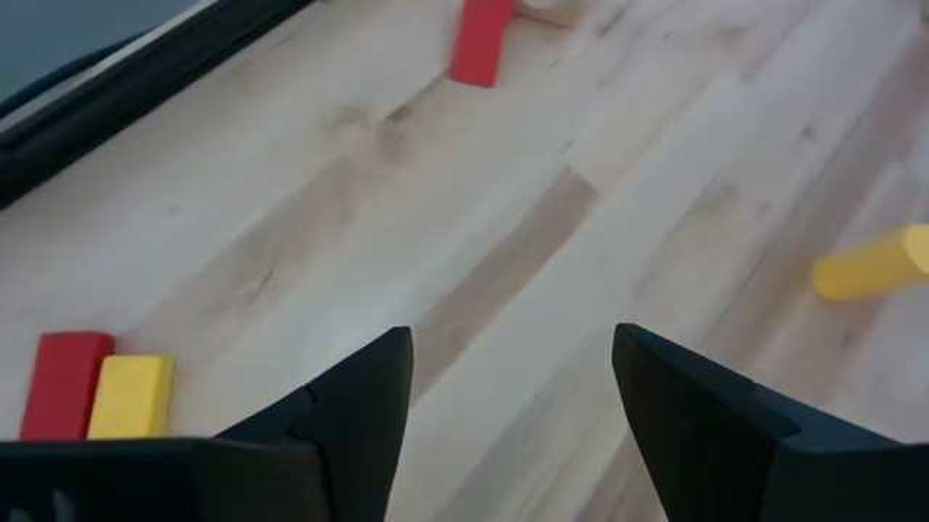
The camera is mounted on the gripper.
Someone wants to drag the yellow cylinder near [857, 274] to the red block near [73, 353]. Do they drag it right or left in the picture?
Left
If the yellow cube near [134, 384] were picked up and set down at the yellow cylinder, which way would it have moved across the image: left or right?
Right
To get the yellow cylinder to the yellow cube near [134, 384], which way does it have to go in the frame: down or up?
Down
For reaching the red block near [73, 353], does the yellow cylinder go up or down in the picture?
Down
